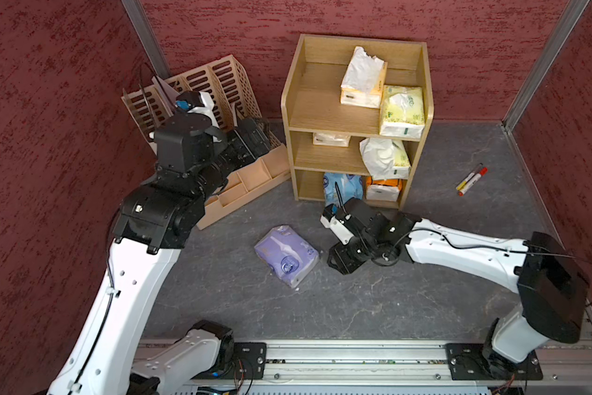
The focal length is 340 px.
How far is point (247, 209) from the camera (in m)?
1.00
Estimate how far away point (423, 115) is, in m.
0.73
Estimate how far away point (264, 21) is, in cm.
96.6
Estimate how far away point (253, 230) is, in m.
0.96
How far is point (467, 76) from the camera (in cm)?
112.3
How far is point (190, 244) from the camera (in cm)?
93.5
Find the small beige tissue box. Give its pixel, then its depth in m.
(333, 140), 0.907 m
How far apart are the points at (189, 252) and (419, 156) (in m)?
0.67
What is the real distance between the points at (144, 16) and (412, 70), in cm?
76.3
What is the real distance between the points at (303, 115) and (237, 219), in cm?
39.7
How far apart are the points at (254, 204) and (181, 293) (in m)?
0.30
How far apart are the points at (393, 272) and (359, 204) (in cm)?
33.8
